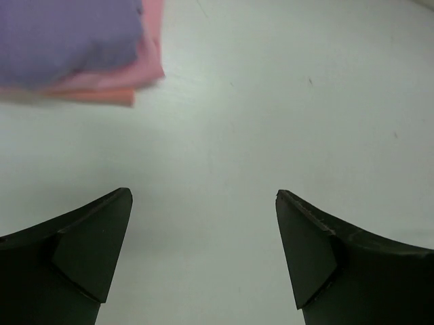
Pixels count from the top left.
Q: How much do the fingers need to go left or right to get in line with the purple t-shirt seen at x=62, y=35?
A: left 13.9 cm
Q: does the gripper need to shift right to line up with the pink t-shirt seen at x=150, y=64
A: no
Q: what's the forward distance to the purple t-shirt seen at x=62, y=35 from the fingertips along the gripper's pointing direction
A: 17.2 cm
